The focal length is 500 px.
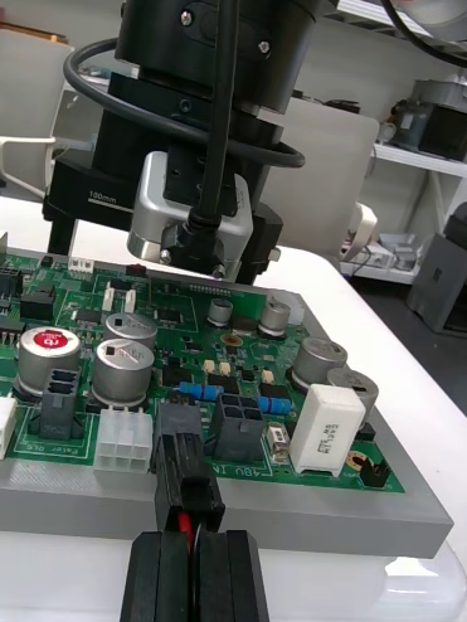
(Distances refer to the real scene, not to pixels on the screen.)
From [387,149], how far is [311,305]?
2.300m

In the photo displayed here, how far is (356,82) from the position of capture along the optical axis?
2863mm

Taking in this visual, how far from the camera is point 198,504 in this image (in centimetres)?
10.5

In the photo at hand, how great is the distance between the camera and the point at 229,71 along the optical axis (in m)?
0.142

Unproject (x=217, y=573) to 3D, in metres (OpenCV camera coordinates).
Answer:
(-0.003, 0.050, 0.092)

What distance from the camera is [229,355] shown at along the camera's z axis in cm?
18.8

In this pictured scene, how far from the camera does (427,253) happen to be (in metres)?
2.874

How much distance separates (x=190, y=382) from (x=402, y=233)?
3.334 meters

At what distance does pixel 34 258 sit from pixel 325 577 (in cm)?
18.5

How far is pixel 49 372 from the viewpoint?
0.141 meters

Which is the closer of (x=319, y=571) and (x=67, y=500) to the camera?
(x=67, y=500)

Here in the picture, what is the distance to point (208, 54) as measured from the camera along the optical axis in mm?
192

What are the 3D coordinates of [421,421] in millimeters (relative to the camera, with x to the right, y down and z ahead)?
(180, 106, 481)

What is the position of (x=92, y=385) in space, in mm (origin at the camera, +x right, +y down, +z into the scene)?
(-43, 23, 147)

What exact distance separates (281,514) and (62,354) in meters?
0.076

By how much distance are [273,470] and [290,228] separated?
5.602ft

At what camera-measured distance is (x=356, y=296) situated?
2.530ft

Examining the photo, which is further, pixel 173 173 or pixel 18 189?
pixel 18 189

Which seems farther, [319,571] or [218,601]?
[319,571]

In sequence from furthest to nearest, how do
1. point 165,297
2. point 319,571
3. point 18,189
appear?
point 18,189
point 165,297
point 319,571

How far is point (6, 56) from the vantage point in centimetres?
173.8

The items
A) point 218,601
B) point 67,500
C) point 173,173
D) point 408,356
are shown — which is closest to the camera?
point 218,601

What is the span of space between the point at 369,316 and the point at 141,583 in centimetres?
65.3
